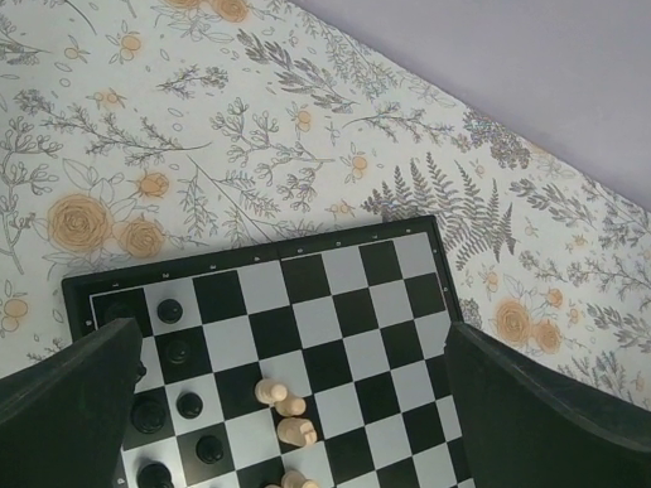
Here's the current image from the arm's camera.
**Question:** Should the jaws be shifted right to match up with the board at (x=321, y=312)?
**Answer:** yes

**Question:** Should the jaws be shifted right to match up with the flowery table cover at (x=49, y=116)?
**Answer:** no

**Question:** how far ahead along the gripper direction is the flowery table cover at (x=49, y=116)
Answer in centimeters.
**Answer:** 22.3

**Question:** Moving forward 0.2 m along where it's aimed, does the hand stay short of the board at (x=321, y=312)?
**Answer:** no

